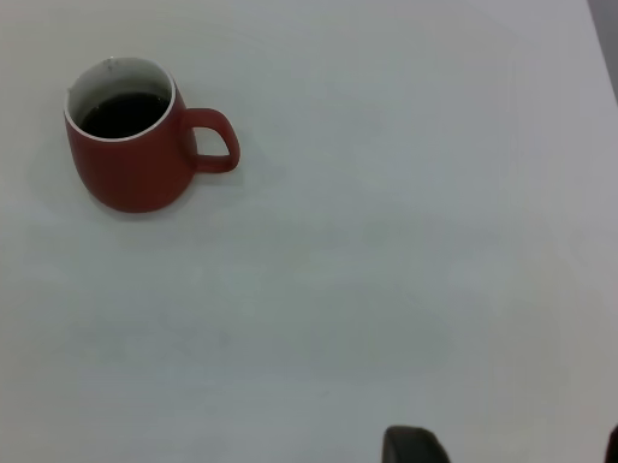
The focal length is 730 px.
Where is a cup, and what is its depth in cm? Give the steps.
Pixel: (132, 150)
Edge pixels: (106, 60), (180, 195)
Apparent size = √((180 − 106)² + (195 − 60)²) = 154 px
Real size ≈ 11.5 cm
Depth = focal length × real size ÷ apparent size = 730 × 11.5 ÷ 154 = 54.5 cm
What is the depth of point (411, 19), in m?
0.66
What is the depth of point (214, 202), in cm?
57.2
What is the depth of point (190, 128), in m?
0.54
